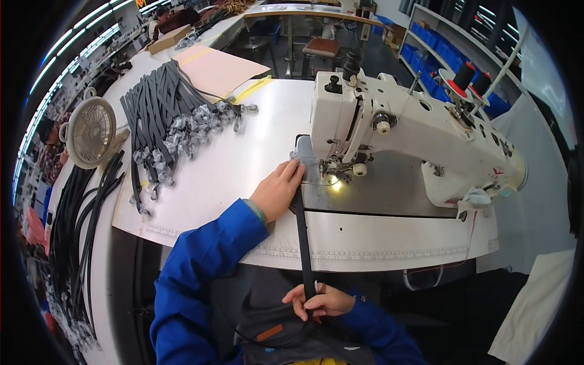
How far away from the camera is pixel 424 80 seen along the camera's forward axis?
4.846 ft

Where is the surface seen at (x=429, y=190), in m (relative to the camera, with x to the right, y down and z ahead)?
(0.318, 0.000, 0.374)

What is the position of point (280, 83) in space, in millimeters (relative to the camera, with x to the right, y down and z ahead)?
(-56, -326, 498)

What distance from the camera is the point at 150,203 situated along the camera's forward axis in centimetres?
35.2

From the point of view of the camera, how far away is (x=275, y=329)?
1.115 feet

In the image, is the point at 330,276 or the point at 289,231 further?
the point at 330,276

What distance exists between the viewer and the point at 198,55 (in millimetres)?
633

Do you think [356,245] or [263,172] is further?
[263,172]

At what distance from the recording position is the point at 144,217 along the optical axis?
12.83 inches

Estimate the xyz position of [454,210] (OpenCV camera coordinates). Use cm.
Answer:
(41.6, 5.3, 36.6)

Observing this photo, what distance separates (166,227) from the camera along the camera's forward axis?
327mm

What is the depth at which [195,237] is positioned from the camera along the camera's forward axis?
0.256 m

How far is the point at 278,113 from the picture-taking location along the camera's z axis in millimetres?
457

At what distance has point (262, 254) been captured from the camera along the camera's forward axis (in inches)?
12.78

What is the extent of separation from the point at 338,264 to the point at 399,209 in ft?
0.596

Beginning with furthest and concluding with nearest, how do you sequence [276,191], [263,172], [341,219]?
[263,172] > [341,219] > [276,191]

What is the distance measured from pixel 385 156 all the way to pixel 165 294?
51.3 centimetres

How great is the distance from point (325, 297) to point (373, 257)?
0.403 feet

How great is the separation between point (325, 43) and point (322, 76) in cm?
140.4

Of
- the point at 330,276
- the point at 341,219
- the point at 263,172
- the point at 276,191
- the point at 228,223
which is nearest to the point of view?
the point at 228,223

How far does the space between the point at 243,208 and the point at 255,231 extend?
1.74 inches

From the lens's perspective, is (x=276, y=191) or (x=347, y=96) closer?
(x=347, y=96)

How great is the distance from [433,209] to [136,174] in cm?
77.3
